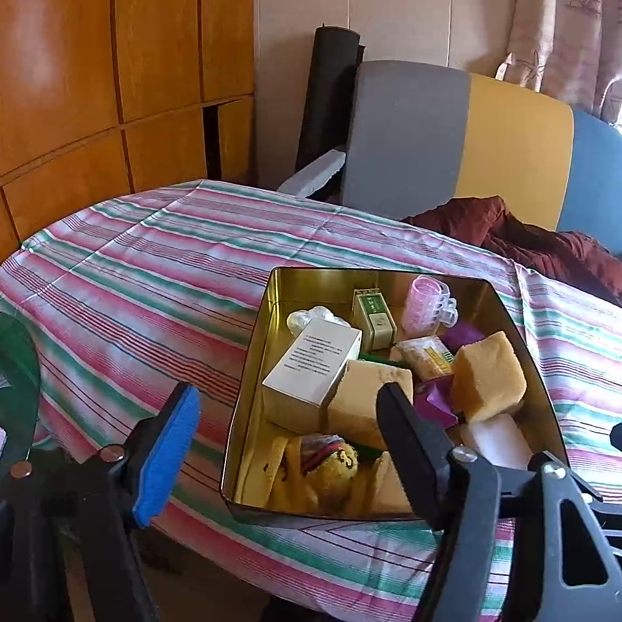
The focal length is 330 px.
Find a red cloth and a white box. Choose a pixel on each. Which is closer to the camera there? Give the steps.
Red cloth: pixel (471, 220), depth ≈ 61.6 cm
White box: pixel (299, 387), depth ≈ 25.3 cm
Comparison: 25.3 < 61.6
Answer: white box
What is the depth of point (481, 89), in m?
0.77
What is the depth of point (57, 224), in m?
0.60
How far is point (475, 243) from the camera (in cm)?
60.8
